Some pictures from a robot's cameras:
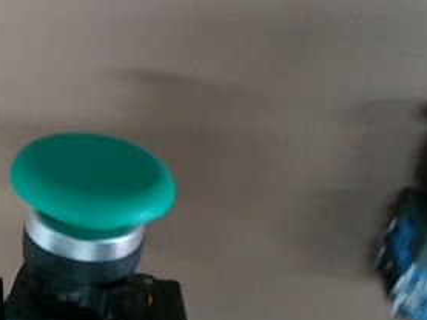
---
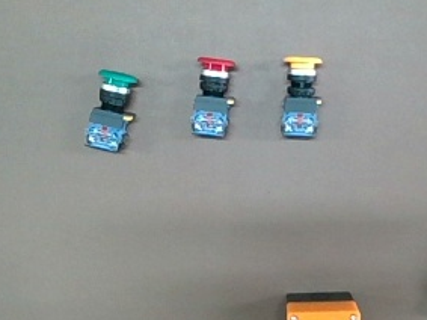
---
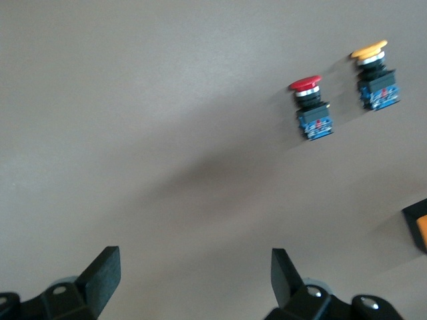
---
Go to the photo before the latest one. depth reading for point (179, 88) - 61.8 cm
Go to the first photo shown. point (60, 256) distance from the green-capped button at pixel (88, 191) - 1.7 cm
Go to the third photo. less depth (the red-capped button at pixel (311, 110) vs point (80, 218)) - the red-capped button at pixel (311, 110)
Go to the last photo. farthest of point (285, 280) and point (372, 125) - point (372, 125)
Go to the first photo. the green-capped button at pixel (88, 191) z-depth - 13.2 cm
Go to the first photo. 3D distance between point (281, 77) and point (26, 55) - 9.7 cm
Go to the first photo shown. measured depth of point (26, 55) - 22.1 cm
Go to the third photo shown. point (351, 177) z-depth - 38.2 cm
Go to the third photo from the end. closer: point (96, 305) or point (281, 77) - point (96, 305)
